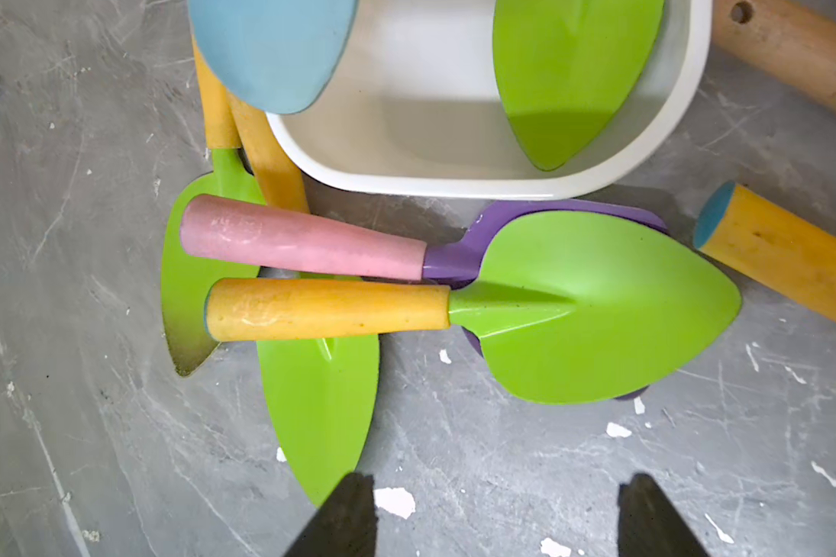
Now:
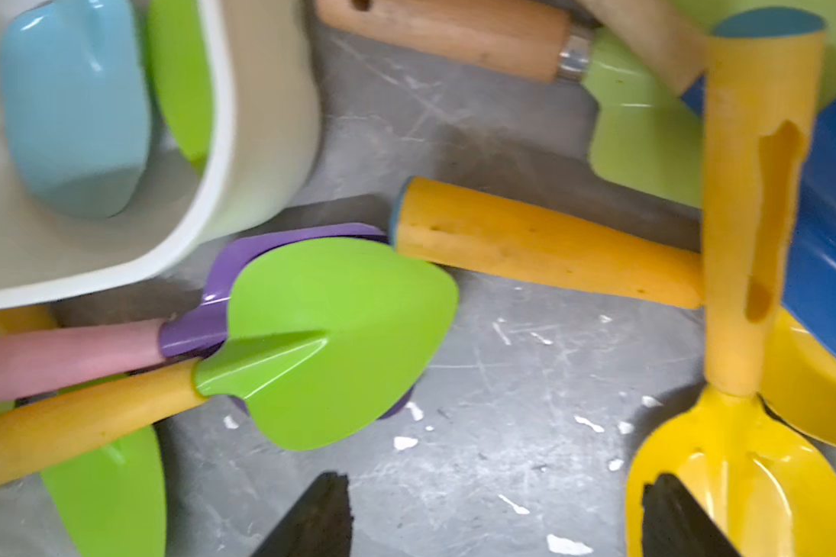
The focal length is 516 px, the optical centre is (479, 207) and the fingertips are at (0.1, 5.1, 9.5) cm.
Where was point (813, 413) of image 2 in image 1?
out of view
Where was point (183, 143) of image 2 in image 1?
[498, 93]
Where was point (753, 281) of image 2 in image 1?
out of view
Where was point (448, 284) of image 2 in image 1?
[731, 294]
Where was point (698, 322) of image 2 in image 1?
out of view
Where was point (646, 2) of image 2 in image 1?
out of view
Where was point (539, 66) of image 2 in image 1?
out of view
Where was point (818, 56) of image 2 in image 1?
out of view
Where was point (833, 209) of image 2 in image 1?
out of view
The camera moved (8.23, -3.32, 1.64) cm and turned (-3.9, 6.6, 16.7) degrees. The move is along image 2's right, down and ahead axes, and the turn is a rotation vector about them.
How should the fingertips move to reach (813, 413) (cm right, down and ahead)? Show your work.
Same point in image 1: out of view, so can't triangulate
Depth ≈ 16.1 cm
Right of the camera ≈ 10.4 cm
Down from the camera ≈ 6.0 cm
Offset = (right, down, depth) - fingertips = (10.4, 6.0, 16.1) - (0.1, 5.1, 9.5) = (10.3, 0.9, 6.6) cm
Would closing now pinch that exact spot? no
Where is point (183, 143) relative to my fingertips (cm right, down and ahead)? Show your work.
Same point in image 1: (498, 93)
Lens distortion: small
Corrected for the turn = (498, 93) rotated by (3.9, -6.6, -16.7) degrees = (399, 63)
Disparity in x = 399 - 183 = 216 px
Pixels from centre = 399 - 479 = -80 px
Depth = (focal length * move right - pixels from centre * move ahead) / disparity = (516 * 8.23 - (-80) * 1.64) / 216 = (4246.68 - (-131.2)) / 216 = 4377.88 / 216 = 20.3 cm
Right of the camera = (x - centre x) * depth / focal length = (183 - 479) * 20.3 / 516 = -11.6 cm
Down from the camera = (y - centre y) * depth / focal length = (143 - 207) * 20.3 / 516 = -2.5 cm
Offset = (right, down, depth) - fingertips = (-11.6, -2.5, 20.3) - (0.1, 5.1, 9.5) = (-11.7, -7.6, 10.8) cm
Would closing now pinch that exact spot? no
